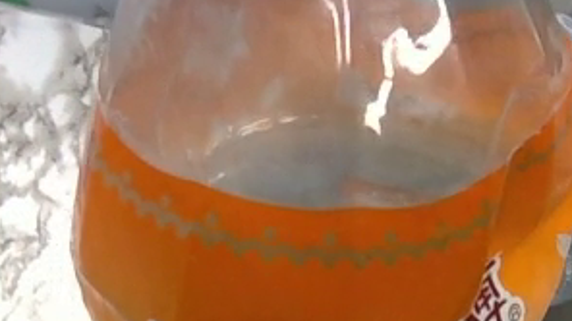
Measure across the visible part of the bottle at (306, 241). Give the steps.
Actual size ~ 5.3 cm
Endpoints: (76, 241), (557, 241)
Size in the image = 557 - 76 = 481 px
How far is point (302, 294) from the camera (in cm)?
6.9
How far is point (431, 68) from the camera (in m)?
0.072
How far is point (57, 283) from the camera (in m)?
0.594
